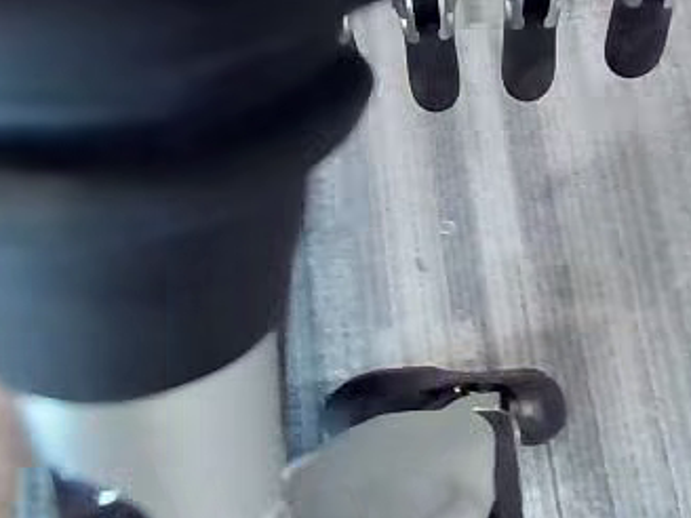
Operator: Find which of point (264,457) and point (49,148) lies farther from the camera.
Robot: point (264,457)
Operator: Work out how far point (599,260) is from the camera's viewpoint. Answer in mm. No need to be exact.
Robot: 525
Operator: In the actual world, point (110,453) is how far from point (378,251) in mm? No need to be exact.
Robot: 474
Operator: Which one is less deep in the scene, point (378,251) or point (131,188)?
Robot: point (131,188)
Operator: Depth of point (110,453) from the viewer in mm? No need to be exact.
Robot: 91
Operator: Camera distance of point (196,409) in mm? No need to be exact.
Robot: 89
